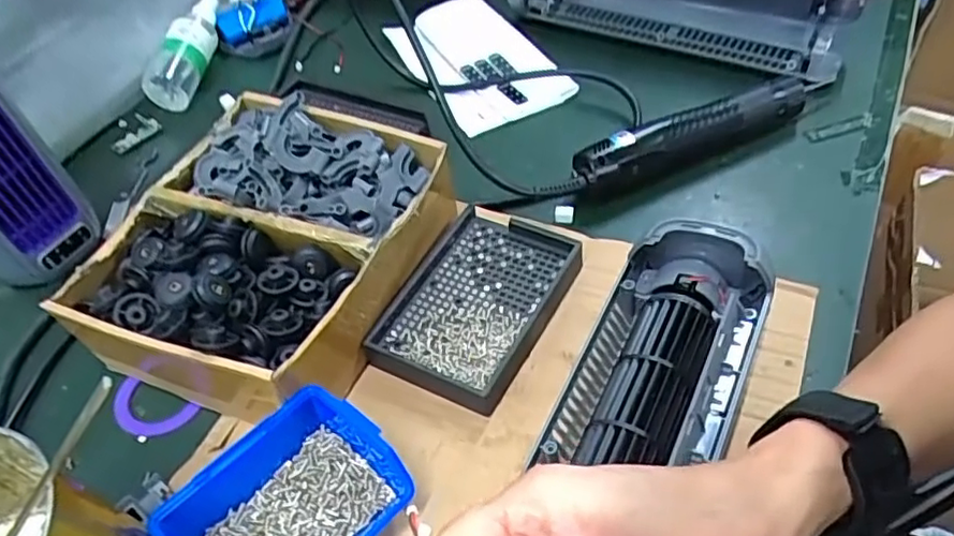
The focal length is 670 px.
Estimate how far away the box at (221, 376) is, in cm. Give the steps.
Edge pixels: (404, 130), (157, 387)
True span parallel to the image plane ≈ 23.2 cm
Apparent span = √((404 - 157)² + (387 - 130)²) = 356 px
Depth = focal length · true span / apparent span = 670 · 23.2 / 356 = 43.7 cm
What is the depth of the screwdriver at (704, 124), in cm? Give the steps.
Edge pixels: (573, 173), (808, 96)
True span parallel to the image plane ≈ 19.7 cm
Apparent span = √((808 - 573)² + (173 - 96)²) = 247 px
Depth = focal length · true span / apparent span = 670 · 19.7 / 247 = 53.4 cm
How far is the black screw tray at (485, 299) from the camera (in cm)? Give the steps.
Edge pixels: (523, 221), (421, 388)
True span parallel to the image plane ≈ 13.1 cm
Apparent span = √((523 - 421)² + (388 - 221)²) = 196 px
Depth = focal length · true span / apparent span = 670 · 13.1 / 196 = 44.8 cm
